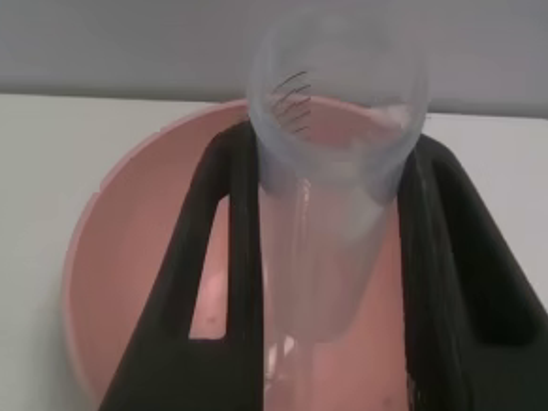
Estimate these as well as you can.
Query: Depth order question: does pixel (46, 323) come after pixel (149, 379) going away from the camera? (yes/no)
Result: Yes
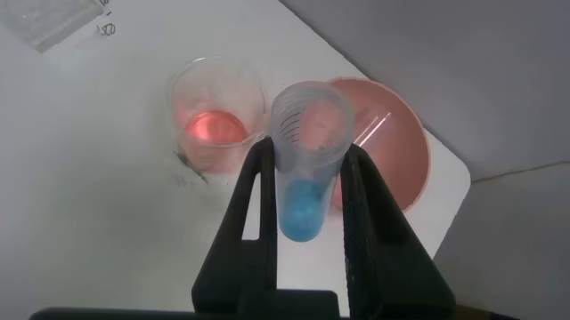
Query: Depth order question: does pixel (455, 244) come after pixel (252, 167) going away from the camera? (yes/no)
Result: Yes
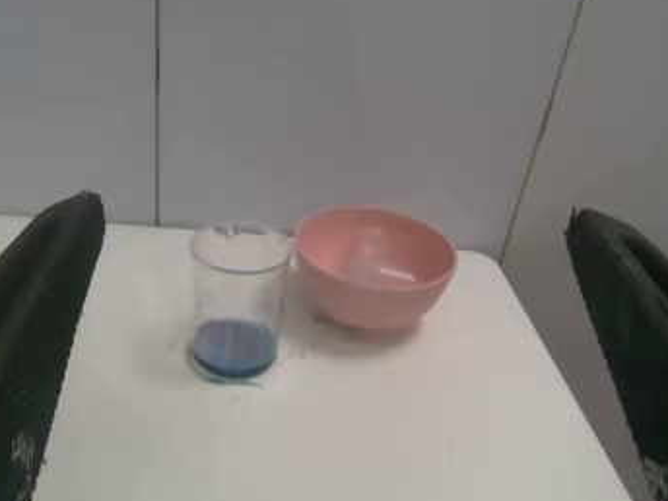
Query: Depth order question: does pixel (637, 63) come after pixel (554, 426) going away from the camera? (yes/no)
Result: Yes
